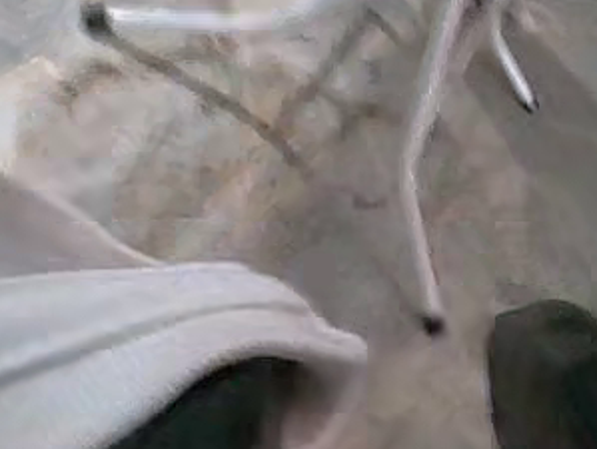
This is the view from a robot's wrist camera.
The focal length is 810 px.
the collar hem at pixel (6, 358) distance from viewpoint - 0.071 m
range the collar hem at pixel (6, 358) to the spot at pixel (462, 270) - 1.095 m
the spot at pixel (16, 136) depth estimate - 0.891 m
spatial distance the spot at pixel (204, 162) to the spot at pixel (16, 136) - 0.219 m
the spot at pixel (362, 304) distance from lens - 1.016 m
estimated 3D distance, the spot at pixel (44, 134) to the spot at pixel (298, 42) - 0.412 m
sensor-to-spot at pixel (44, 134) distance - 0.908 m
